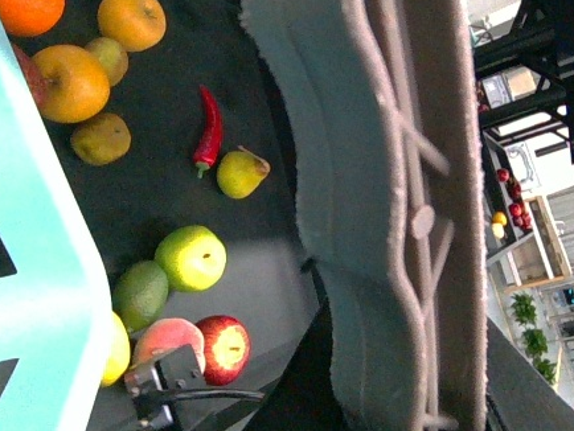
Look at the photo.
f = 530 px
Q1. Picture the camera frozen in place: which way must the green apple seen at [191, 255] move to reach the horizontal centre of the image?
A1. right

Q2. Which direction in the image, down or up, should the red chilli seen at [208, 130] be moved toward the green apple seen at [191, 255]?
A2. down

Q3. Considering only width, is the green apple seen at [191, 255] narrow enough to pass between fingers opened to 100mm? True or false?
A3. true

